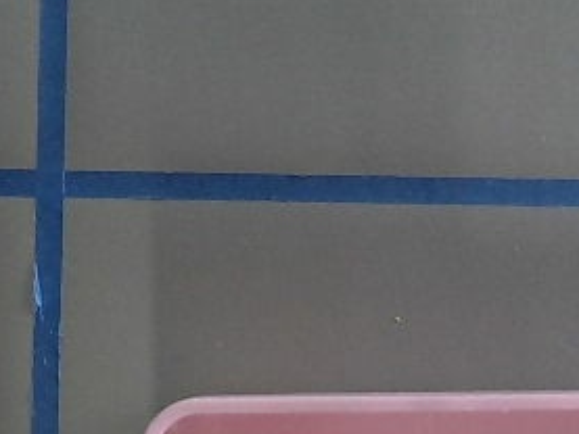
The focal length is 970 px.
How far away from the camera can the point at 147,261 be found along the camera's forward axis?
351 millimetres

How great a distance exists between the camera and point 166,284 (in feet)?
1.15

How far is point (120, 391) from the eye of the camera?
1.133ft

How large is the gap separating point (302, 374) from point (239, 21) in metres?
0.13

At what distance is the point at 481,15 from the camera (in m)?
0.38

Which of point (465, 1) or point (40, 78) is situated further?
point (465, 1)

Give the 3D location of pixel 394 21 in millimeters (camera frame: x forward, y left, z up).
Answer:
(373, -38, 72)

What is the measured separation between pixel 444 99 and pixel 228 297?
109mm

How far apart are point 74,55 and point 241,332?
119 mm

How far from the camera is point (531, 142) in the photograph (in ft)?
1.23

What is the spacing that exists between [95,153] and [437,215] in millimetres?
129

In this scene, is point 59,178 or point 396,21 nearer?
point 59,178

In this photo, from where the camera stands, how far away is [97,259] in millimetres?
349

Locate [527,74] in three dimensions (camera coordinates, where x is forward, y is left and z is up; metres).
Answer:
(0.378, -0.088, 0.053)

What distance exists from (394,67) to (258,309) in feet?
0.34

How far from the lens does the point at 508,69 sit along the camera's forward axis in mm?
377

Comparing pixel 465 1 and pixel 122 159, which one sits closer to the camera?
pixel 122 159

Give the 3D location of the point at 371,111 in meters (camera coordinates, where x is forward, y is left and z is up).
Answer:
(0.369, -0.030, 0.039)

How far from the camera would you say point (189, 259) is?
0.35 m

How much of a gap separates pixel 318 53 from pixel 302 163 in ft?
0.14

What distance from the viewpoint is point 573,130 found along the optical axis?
379 mm
